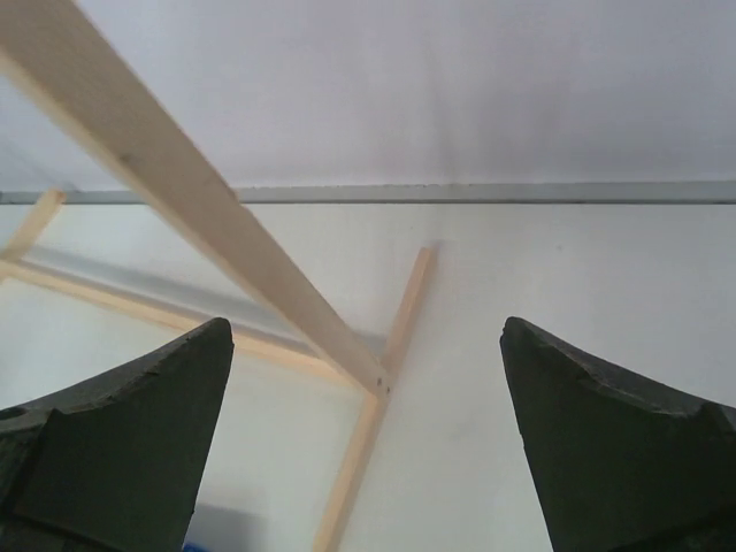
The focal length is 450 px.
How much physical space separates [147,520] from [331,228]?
0.42 meters

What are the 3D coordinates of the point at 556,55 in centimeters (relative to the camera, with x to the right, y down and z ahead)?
(13.9, -16.6, 33.6)

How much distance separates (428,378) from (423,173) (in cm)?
22.4

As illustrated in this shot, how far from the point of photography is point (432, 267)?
442 mm

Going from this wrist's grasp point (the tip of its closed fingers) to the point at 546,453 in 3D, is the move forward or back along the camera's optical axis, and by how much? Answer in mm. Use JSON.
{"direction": "back", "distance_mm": 36}

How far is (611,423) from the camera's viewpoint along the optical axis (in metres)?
0.08

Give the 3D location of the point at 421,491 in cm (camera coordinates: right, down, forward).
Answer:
(3.9, 16.8, 34.7)

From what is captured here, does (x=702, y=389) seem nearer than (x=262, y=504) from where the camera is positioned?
Yes

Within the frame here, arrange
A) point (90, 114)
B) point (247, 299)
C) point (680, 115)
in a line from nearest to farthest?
point (90, 114)
point (680, 115)
point (247, 299)

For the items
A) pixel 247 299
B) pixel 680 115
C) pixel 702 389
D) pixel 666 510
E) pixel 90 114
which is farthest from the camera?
pixel 247 299

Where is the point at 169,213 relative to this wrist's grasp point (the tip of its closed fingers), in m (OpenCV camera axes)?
(-0.066, -0.038, 0.002)

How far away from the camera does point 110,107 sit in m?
0.13

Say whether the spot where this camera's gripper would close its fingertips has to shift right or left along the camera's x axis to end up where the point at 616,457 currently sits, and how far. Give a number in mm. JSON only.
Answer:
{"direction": "right", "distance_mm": 47}

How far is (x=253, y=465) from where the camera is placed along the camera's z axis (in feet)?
1.29

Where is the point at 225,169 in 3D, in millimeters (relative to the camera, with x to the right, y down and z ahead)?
(-184, -134, 565)

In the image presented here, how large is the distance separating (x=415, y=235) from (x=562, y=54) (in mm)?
206

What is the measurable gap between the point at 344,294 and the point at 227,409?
6.22 inches

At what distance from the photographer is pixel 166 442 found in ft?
0.33

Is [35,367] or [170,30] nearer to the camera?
[170,30]

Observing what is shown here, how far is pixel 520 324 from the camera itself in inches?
5.28

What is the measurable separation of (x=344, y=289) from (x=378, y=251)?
54mm

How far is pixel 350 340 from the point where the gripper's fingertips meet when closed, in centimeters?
14.4

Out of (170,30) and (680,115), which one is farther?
(170,30)

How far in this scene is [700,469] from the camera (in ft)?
0.20

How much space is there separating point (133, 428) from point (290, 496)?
0.33 metres

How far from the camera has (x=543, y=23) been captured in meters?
0.32

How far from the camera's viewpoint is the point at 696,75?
32.5 centimetres
